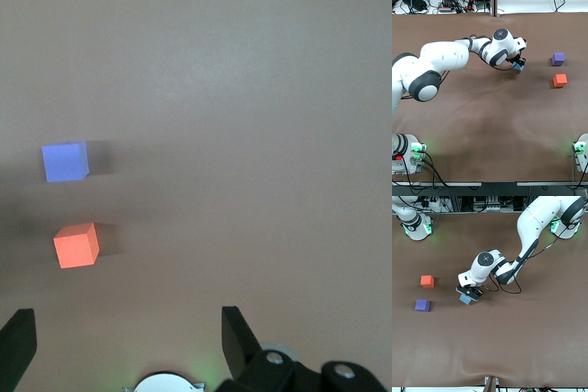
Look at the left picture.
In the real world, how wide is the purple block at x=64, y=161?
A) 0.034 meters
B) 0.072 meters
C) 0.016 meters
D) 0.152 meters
B
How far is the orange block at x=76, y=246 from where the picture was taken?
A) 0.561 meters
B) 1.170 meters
A
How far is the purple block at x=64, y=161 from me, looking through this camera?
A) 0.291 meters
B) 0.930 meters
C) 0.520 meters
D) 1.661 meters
C
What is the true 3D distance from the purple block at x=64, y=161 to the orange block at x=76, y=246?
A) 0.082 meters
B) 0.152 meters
B
